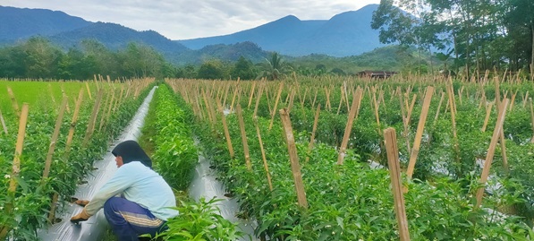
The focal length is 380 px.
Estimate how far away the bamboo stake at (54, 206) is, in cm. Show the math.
Edges: (55, 192), (51, 224)
Physical size ≈ 33.6 cm
Size in pixels = sqrt((55 - 51)^2 + (224 - 192)^2) = 32 px
Depth = focal length * physical size / size in pixels = 380 * 33.6 / 32 = 399.0 cm
